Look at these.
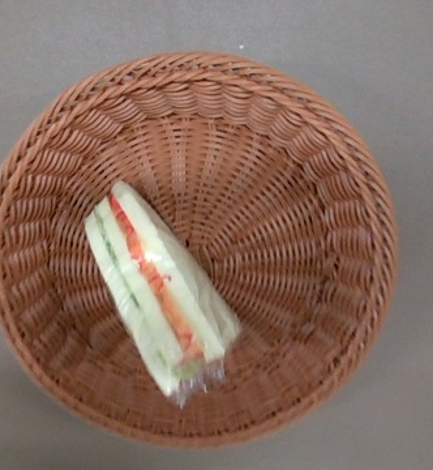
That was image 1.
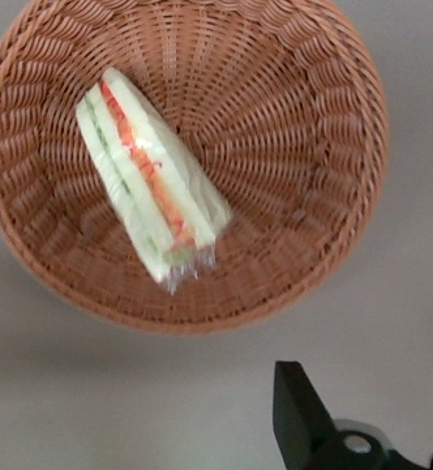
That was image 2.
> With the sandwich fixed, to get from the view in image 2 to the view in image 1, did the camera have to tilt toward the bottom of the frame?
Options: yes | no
no
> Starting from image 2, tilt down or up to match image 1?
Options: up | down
up
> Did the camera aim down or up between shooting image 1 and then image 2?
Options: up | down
down
